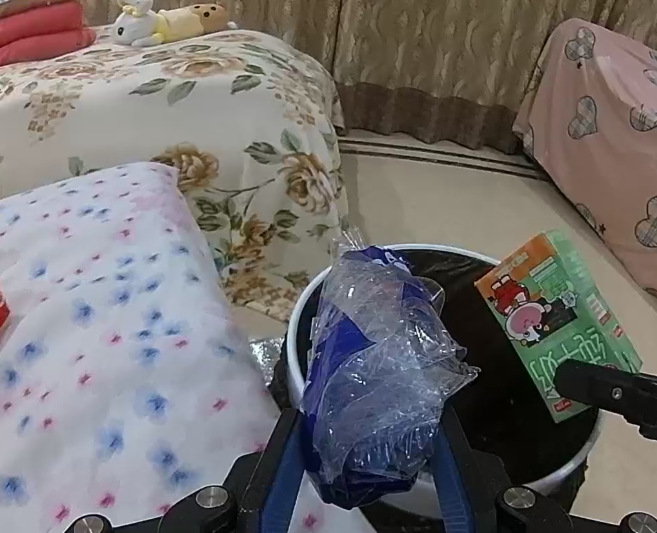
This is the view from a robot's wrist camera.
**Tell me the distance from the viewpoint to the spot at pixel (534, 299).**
188 millimetres

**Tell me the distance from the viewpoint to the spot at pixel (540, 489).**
165 millimetres

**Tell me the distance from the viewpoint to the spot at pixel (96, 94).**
769 millimetres

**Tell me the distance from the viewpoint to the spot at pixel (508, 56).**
1767 millimetres

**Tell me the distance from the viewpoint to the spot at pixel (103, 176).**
351 millimetres

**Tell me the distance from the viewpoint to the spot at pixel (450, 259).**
320 millimetres

